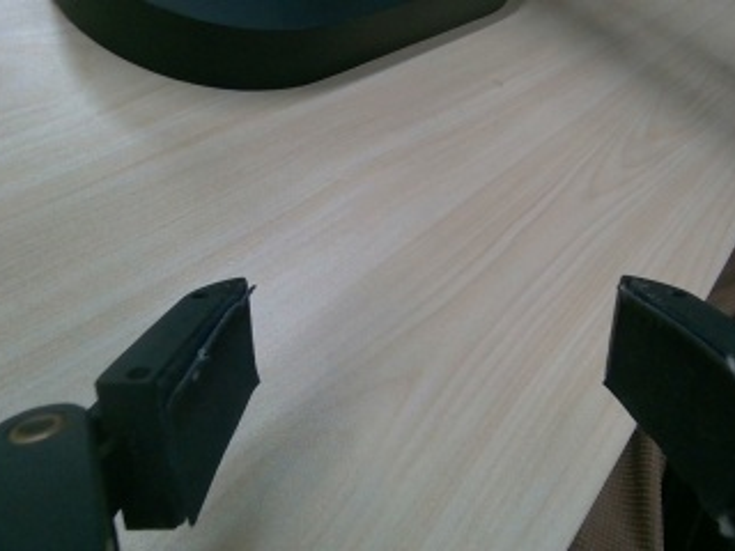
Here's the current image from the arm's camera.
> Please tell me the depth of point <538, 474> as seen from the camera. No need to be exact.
16 cm
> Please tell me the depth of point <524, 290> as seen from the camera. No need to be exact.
20 cm
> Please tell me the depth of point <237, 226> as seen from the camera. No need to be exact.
18 cm
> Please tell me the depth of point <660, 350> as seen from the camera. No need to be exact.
8 cm
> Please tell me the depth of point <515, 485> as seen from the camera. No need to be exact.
16 cm
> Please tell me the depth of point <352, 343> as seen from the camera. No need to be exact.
17 cm
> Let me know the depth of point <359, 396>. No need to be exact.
16 cm
